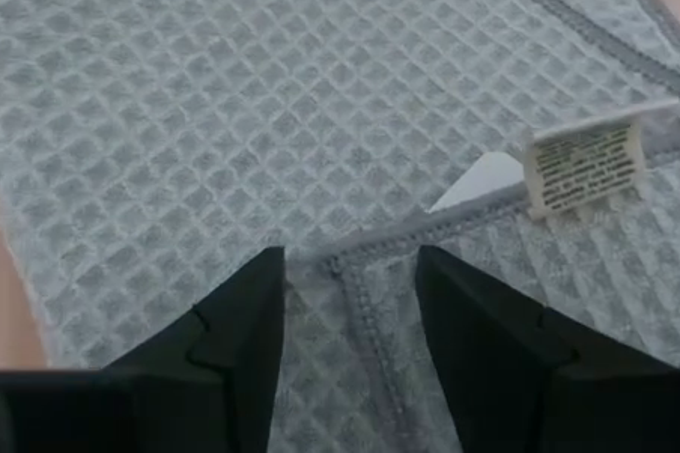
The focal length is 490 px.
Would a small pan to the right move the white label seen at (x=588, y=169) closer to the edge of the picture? no
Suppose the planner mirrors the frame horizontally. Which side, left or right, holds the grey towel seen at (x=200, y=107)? right
